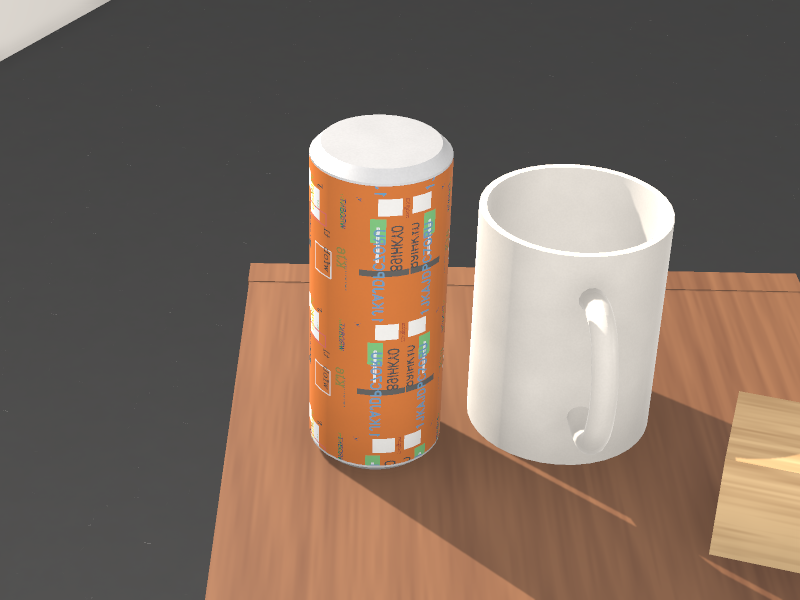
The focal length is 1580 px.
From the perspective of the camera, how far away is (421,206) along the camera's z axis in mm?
570

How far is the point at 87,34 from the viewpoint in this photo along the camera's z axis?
437.3 centimetres

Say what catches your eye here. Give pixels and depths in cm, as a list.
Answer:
- mug [565, 310]: 60.0 cm

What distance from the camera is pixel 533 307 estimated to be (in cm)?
60.3

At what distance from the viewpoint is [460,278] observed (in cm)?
75.9

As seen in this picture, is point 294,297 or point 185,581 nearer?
point 294,297

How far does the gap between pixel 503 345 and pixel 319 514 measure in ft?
0.319

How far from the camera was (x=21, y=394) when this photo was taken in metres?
2.914

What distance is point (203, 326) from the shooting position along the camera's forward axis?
10.259 ft

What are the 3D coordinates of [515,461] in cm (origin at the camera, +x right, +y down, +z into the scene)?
(4.7, 6.5, 63.8)

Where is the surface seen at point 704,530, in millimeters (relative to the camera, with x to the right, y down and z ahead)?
(116, 88, 605)

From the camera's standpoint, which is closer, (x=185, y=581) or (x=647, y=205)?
(x=647, y=205)

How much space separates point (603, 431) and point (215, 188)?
3093mm

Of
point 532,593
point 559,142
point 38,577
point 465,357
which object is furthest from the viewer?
point 559,142

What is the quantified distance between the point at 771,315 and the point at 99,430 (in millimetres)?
2216

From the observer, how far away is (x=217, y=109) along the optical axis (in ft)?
13.069

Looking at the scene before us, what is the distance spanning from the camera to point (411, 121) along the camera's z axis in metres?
0.595

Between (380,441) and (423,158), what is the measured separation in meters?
0.119
